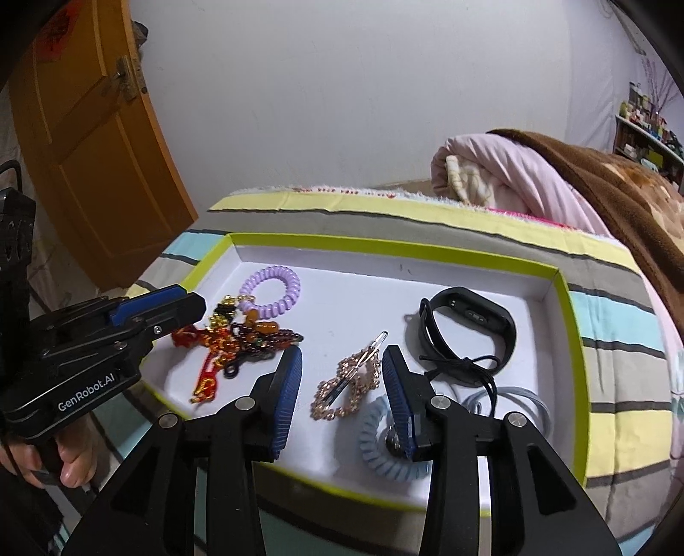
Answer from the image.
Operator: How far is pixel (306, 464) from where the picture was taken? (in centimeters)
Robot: 11.7 cm.
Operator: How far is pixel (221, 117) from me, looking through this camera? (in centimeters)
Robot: 89.5 cm.
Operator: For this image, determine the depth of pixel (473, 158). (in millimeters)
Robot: 438 mm.
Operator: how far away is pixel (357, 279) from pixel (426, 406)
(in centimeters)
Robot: 13.5 cm.
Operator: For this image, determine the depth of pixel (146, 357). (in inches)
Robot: 7.0 in.
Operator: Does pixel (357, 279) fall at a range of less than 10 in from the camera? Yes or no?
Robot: Yes.
